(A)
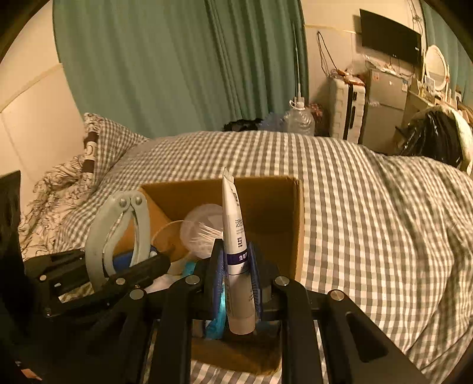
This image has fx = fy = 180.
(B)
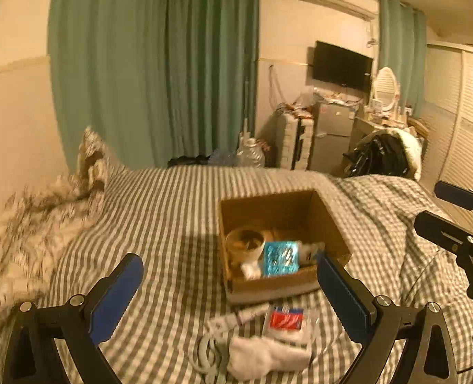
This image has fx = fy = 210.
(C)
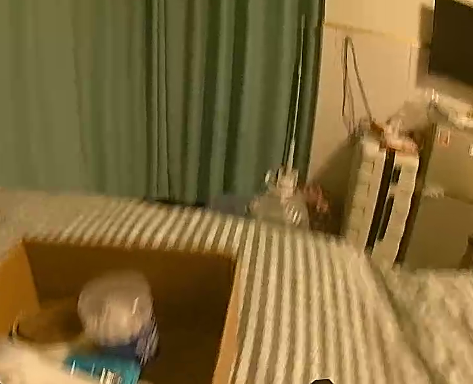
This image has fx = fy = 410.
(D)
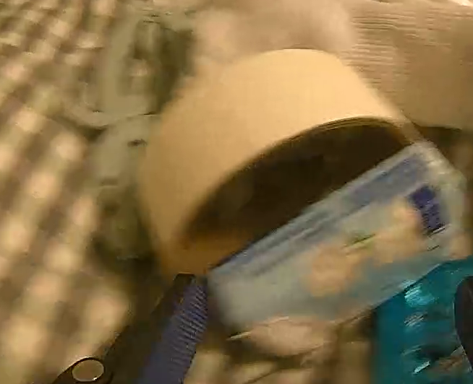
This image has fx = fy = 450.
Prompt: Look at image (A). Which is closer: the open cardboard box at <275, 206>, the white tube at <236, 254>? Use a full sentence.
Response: The open cardboard box at <275, 206> and the white tube at <236, 254> differ in depth, and the closer of them is the white tube.

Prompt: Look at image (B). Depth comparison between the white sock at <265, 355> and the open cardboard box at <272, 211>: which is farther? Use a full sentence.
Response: Of the white sock at <265, 355> and the open cardboard box at <272, 211>, the camera is farther from the open cardboard box.

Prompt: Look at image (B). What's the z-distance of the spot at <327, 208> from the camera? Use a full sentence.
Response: The distance from the camera to the spot at <327, 208> is 0.398 m.

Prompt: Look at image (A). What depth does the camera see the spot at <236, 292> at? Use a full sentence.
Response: The image puts the spot at <236, 292> at a depth of 0.104 m.

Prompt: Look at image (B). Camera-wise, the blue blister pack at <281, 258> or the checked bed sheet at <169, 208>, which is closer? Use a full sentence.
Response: Depth-wise, of the blue blister pack at <281, 258> and the checked bed sheet at <169, 208>, the nearer is the blue blister pack.

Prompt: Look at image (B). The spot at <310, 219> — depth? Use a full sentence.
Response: In camera coordinates, the spot at <310, 219> has a depth of 0.468 m.

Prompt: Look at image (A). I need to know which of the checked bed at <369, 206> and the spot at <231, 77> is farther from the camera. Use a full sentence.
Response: Checking the checked bed at <369, 206> against the spot at <231, 77>, the farther from the camera turns out to be the spot at <231, 77>.

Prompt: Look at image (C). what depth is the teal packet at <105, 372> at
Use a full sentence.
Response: Relative to the camera, the teal packet at <105, 372> sits at a depth of 0.293 m.

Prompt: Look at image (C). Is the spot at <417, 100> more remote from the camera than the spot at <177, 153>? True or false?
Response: false

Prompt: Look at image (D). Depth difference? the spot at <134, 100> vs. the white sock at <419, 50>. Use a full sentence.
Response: Along the optical axis, the spot at <134, 100> is offset behind the white sock at <419, 50> by 0.050 m.

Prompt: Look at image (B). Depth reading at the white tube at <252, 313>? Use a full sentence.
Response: The white tube at <252, 313> is at a depth of 0.327 m.

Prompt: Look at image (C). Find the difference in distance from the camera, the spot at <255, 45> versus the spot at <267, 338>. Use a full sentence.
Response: Seen from the camera, the spot at <255, 45> lies further off than the spot at <267, 338> by about 1.672 m.

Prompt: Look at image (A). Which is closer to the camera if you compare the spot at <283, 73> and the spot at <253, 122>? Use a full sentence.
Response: Between the spot at <283, 73> and the spot at <253, 122>, the one closer to the camera is the spot at <283, 73>.

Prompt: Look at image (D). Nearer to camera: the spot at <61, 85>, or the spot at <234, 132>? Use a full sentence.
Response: From the camera's viewpoint, the closer of the spot at <61, 85> and the spot at <234, 132> is the spot at <234, 132>.

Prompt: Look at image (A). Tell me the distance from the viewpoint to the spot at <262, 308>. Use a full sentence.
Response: Along the camera's viewing axis, the spot at <262, 308> is 0.067 m out.

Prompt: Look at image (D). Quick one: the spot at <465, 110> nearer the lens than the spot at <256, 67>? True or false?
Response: false

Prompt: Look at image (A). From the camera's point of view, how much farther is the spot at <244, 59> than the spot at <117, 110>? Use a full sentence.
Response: The difference in camera distance, the spot at <244, 59> minus the spot at <117, 110>, is 0.808 m.

